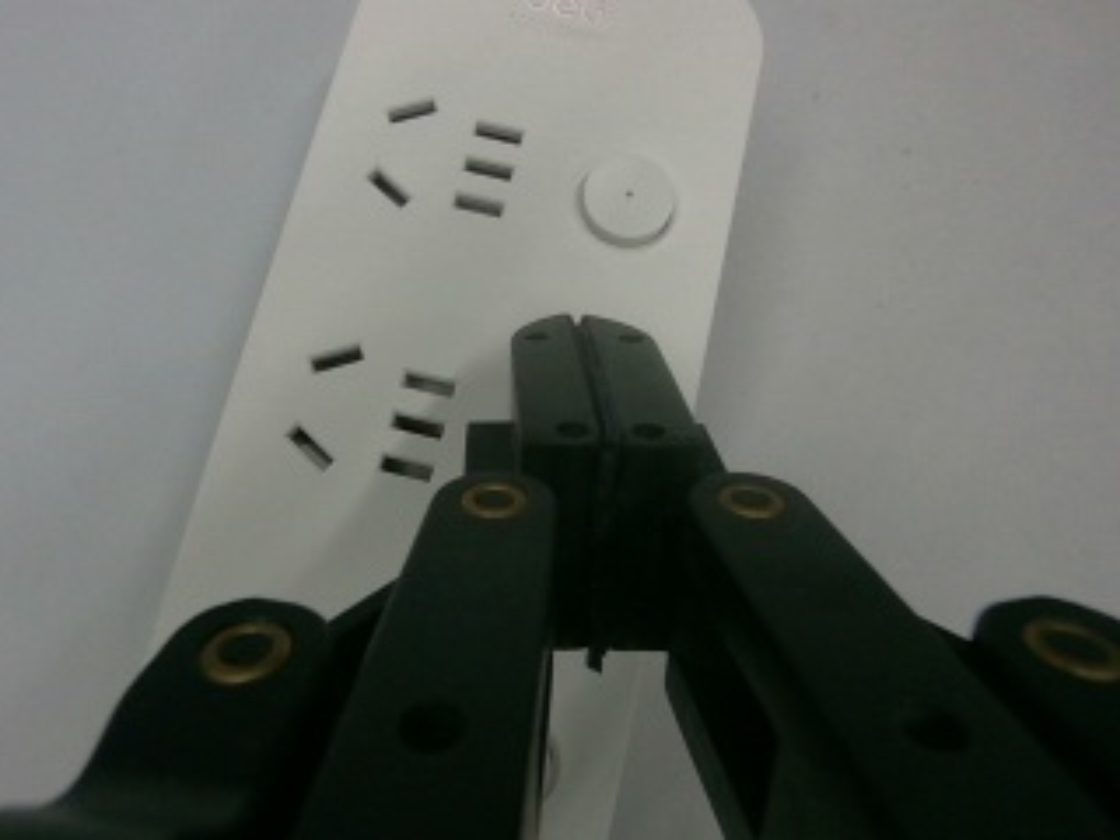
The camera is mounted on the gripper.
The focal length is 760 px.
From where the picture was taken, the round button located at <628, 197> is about 0.12 m away.
